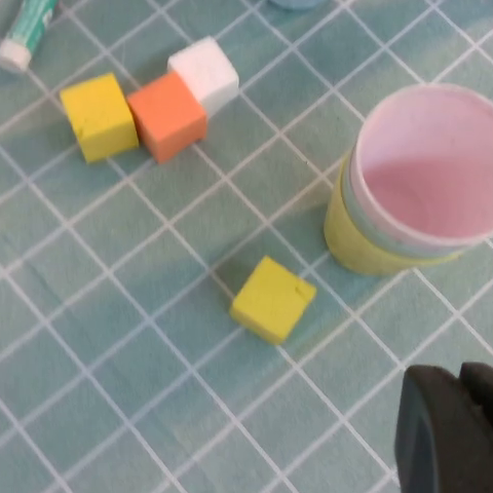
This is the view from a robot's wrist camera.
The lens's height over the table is 14.5 inches.
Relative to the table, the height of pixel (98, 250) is 0.0 inches.
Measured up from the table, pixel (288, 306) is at 1.4 inches.
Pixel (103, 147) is 0.6 inches above the table.
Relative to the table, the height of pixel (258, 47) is 0.0 inches.
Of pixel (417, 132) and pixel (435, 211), pixel (435, 211) is lower.
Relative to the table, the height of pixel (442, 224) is 1.5 inches.
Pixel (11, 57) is 0.6 inches above the table.
